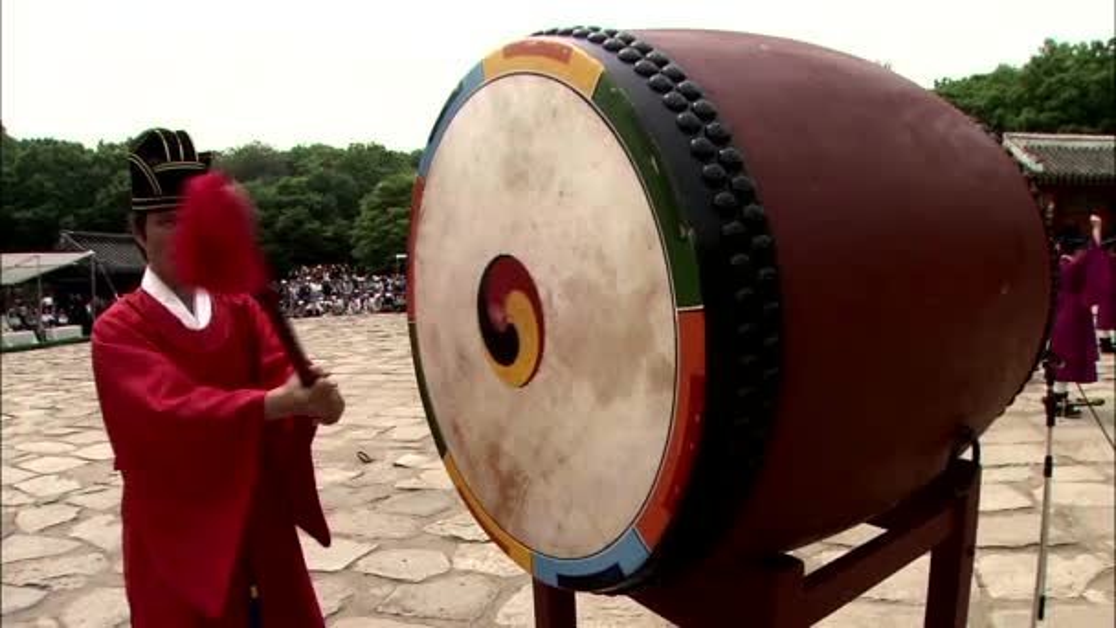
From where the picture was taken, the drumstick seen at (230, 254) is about 2.5 m away.
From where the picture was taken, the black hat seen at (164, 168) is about 3.0 m away.
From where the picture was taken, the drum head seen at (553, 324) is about 2.7 m away.
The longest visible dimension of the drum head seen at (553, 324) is 1.2 m.
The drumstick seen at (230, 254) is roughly 0.2 m across.
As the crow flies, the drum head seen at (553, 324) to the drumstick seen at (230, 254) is 0.7 m.
